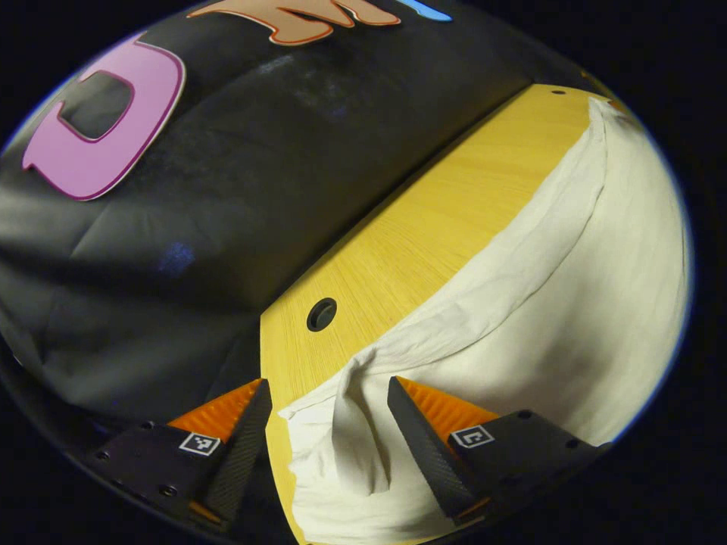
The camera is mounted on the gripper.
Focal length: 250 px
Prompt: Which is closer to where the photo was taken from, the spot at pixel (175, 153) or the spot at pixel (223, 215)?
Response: spot at pixel (175, 153)

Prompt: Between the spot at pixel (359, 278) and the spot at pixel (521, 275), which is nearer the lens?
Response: spot at pixel (521, 275)

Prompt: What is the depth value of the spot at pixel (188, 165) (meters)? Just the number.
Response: 0.21

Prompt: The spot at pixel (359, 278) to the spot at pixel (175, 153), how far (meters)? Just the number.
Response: 0.30

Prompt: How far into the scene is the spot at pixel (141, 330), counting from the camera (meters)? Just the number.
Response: 0.25

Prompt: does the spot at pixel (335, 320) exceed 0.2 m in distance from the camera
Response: yes

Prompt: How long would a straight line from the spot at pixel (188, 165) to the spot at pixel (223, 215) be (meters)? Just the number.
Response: 0.09

